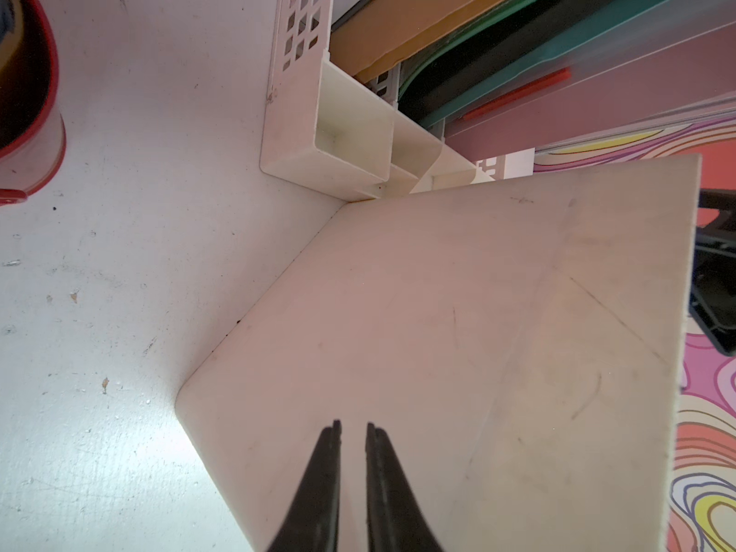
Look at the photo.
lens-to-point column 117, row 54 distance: 20.7 centimeters.
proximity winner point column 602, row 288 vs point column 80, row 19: Point column 602, row 288.
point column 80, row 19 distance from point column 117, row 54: 2.4 centimeters.
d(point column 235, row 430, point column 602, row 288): 20.3 centimeters.
